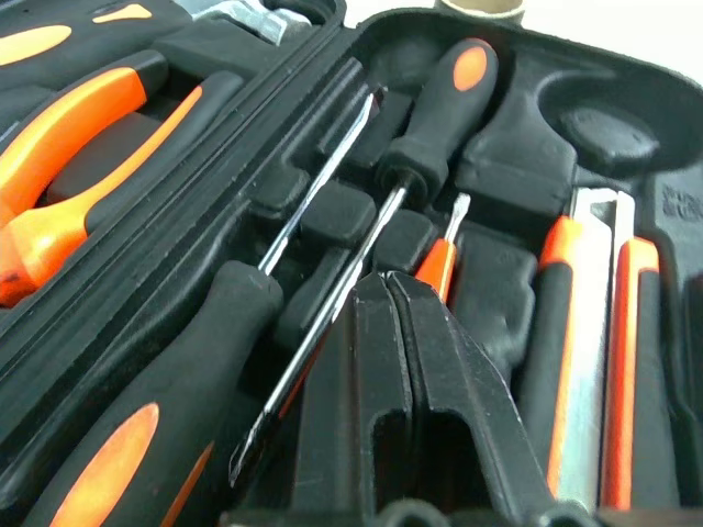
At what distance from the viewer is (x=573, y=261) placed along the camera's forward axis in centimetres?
11.3

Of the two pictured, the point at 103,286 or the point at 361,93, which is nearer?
the point at 103,286

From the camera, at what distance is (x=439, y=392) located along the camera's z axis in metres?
0.059

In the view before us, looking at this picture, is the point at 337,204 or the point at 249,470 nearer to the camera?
the point at 249,470

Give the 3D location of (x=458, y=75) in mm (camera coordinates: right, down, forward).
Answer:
(39, -69, 158)

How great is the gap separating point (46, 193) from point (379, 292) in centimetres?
10.2

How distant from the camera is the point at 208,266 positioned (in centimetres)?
10.6

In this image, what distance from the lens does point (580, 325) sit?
0.102 m

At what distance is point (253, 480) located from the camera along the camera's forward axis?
0.086 meters

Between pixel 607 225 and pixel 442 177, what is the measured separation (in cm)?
5.0

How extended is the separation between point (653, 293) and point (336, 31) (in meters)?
0.144

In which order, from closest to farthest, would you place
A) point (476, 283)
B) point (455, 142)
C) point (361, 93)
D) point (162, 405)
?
point (162, 405), point (476, 283), point (455, 142), point (361, 93)

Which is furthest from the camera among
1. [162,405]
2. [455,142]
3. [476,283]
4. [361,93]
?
[361,93]

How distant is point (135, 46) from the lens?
157 mm

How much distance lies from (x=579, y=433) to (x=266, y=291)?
7.4 centimetres

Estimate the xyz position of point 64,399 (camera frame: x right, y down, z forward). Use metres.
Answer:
(-0.057, 0.027, 0.085)

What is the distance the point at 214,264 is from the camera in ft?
0.354

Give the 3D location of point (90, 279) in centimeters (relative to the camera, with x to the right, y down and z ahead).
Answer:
(-5.8, 0.4, 9.6)

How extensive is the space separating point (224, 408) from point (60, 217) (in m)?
0.065

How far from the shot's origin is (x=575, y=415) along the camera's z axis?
0.091 metres

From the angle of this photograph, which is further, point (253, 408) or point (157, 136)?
point (157, 136)

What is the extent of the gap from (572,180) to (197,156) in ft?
0.370

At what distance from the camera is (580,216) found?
12.5 cm
